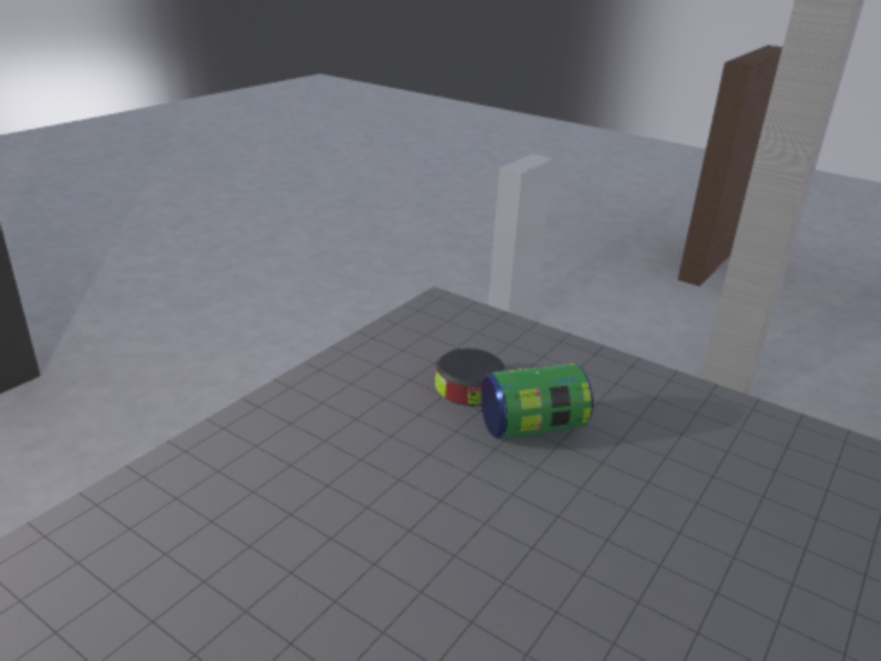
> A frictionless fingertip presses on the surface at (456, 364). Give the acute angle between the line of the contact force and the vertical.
about 0°
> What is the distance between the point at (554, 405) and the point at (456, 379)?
about 13 cm
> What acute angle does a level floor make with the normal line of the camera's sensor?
about 29°
